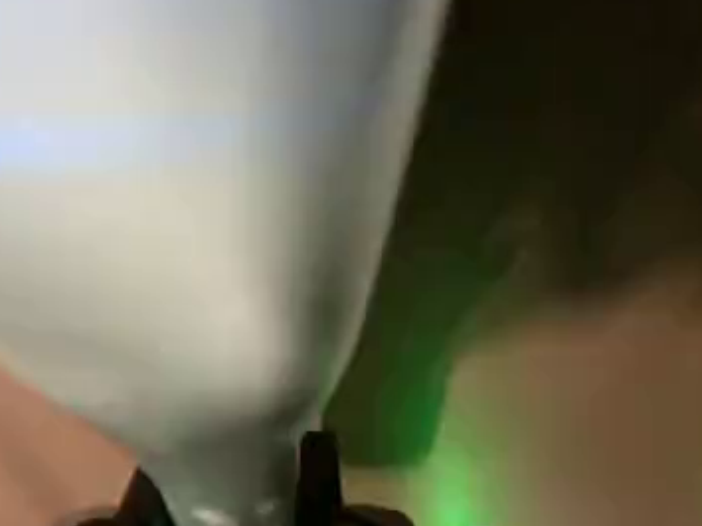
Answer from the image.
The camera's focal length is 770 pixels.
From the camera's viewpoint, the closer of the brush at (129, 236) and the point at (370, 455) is the brush at (129, 236).
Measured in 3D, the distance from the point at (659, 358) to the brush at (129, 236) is 12 centimetres.
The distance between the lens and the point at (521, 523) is 26 centimetres.
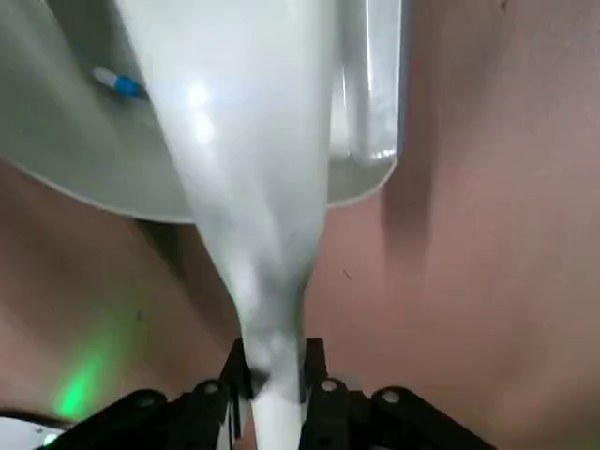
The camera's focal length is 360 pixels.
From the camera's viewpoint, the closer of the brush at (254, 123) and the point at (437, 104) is the brush at (254, 123).
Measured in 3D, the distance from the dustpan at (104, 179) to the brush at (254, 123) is 11 centimetres.
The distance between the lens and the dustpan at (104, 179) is 18 centimetres.
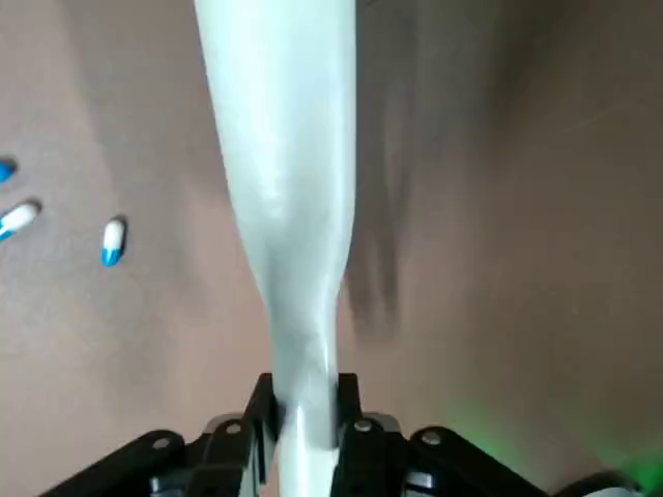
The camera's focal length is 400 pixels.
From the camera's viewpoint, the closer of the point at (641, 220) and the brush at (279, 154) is the brush at (279, 154).
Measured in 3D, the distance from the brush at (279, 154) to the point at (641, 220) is 27 centimetres.
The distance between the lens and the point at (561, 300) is 28 centimetres.
